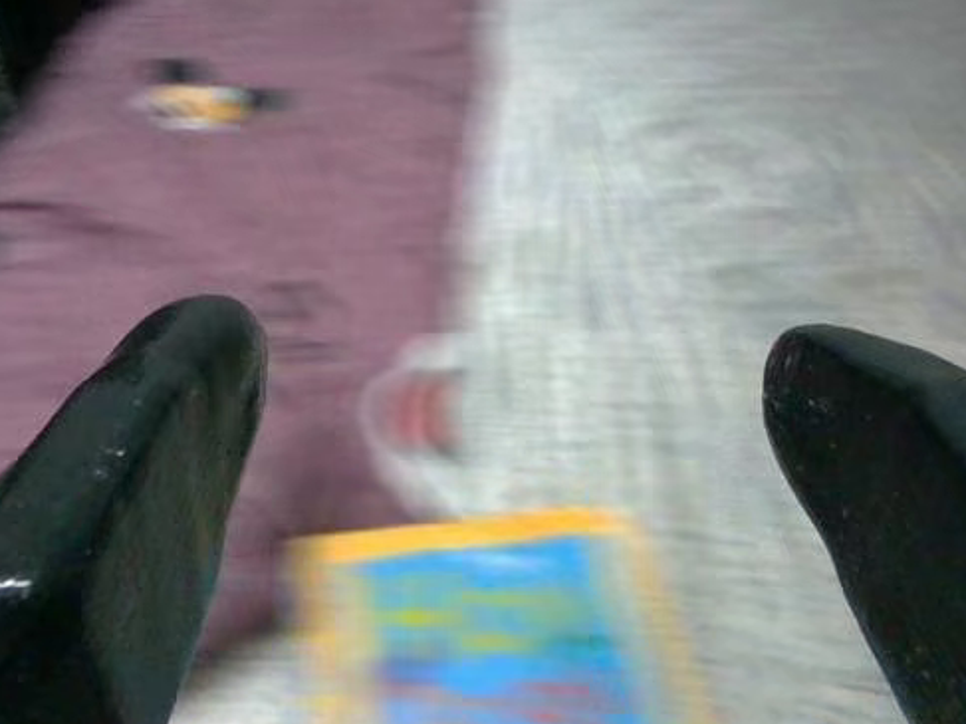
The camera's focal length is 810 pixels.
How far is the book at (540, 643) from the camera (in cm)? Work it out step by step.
Actual span: about 17.8 cm
Opposite edges: (304, 643), (687, 643)
Apparent span = 687 - 304 = 383 px
Depth = focal length * actual span / apparent span = 810 * 17.8 / 383 = 37.6 cm
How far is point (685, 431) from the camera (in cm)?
49.4
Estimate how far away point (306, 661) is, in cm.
35.7
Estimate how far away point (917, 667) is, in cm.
7.2
